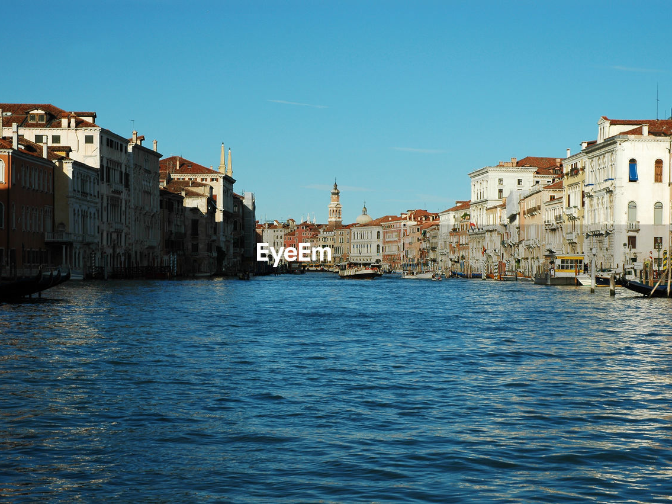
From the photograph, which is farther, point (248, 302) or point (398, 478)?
point (248, 302)

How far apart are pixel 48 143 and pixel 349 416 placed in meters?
53.1

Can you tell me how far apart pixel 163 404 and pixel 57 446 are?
242cm

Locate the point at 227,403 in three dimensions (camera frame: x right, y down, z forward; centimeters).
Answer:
(-127, 176, 1121)

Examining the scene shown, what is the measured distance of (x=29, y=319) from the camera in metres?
23.7

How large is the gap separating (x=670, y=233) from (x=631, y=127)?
11714 millimetres

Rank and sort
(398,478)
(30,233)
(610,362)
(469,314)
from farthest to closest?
1. (30,233)
2. (469,314)
3. (610,362)
4. (398,478)

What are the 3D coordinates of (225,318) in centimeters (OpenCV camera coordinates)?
(-311, 188, 2695)

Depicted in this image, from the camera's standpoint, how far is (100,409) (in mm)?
10710

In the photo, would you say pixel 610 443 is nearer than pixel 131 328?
Yes

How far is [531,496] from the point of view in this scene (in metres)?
7.05

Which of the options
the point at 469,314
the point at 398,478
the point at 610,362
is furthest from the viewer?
the point at 469,314

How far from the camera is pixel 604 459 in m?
8.26

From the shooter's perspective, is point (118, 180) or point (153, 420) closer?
point (153, 420)

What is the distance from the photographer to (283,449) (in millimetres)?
8642

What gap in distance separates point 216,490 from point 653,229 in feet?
171

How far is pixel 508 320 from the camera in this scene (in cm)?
2619

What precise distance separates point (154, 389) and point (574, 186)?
58.6 meters

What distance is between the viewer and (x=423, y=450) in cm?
855

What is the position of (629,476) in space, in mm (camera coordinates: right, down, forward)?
(2360, 1807, 7672)

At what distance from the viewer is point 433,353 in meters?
17.1

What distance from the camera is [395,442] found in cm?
891

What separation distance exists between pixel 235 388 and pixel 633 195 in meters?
47.3
